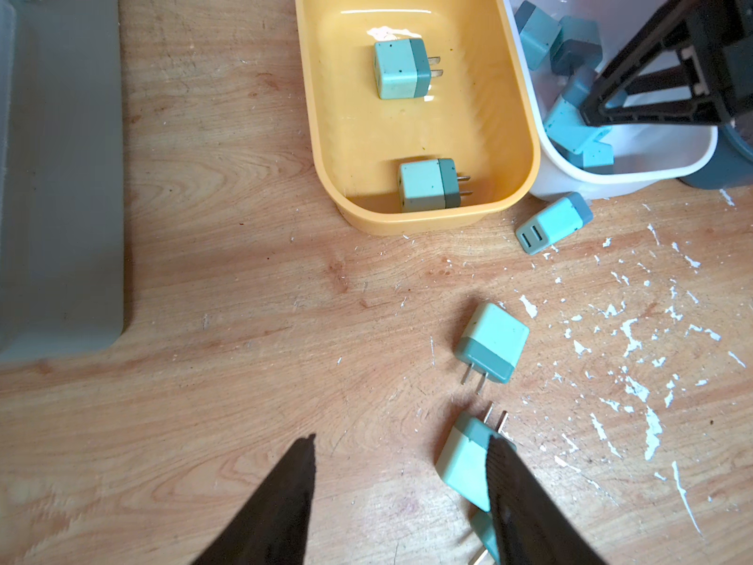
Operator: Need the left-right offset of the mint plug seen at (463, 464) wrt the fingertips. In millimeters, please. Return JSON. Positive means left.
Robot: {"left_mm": -45}
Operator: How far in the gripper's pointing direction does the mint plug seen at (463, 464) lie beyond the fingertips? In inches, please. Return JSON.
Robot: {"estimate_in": 3.0}
